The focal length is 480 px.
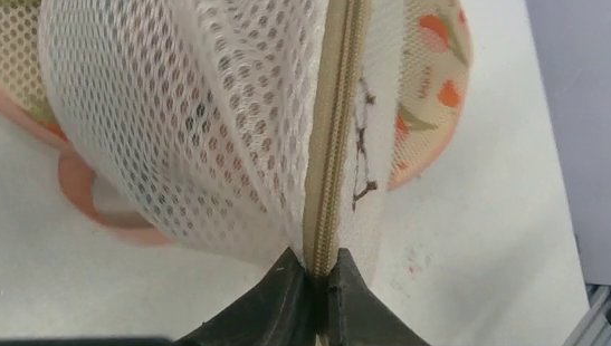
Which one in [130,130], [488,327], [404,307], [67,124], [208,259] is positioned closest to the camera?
[130,130]

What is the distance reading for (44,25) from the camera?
0.556 feet

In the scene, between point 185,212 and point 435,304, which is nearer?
point 185,212

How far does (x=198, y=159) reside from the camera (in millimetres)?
129

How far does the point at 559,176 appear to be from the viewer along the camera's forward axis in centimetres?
51.8

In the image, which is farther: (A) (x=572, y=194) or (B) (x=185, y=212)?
(A) (x=572, y=194)

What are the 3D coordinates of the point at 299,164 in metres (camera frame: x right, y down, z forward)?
(-0.001, -0.002, 0.112)

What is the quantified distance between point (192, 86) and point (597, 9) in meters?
0.505

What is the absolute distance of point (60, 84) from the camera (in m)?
0.166

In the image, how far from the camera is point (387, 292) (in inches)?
14.34

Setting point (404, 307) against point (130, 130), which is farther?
point (404, 307)

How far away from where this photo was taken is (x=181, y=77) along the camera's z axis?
122 mm

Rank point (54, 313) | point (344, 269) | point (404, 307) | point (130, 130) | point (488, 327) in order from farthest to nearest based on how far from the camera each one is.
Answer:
1. point (488, 327)
2. point (404, 307)
3. point (54, 313)
4. point (130, 130)
5. point (344, 269)

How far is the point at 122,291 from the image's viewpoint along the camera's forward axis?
254mm

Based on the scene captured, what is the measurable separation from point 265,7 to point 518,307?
18.01 inches

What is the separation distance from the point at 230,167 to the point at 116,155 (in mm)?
52

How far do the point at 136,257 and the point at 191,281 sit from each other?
0.034m

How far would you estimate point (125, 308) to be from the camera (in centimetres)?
25.5

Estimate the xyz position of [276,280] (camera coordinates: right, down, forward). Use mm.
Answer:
(-6, 24, 108)

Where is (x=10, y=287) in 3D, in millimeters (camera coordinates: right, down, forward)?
(-135, 53, 226)

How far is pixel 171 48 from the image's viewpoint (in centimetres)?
12.3

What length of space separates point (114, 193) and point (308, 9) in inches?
6.69

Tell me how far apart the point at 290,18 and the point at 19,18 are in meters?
0.130
